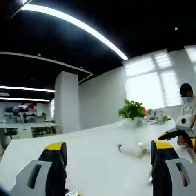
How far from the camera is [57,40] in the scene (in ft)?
5.669

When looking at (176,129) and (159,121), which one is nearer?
(176,129)

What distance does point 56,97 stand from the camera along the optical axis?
3.154m

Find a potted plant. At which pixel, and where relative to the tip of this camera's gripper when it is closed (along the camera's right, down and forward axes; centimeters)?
(131, 110), offset (41.3, 9.8, 90.6)

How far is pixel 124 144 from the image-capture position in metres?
0.403

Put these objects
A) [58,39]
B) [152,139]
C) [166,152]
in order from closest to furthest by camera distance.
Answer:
[166,152]
[152,139]
[58,39]

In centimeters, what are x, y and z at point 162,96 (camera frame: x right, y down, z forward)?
(177.2, -7.9, 192.6)

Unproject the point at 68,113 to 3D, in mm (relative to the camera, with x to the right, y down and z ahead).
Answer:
(-1051, 531, 2945)

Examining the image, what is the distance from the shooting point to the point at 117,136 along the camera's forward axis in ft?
2.298

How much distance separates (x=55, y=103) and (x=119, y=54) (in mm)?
2861

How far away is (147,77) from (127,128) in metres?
2.000

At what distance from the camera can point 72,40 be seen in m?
1.862

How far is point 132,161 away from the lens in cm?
27.6

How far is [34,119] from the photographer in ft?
9.089

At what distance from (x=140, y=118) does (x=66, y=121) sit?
250.3 cm

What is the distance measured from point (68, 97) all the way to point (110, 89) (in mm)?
1543

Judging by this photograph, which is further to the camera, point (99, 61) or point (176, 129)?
point (99, 61)

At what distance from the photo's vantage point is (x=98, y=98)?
3305 mm
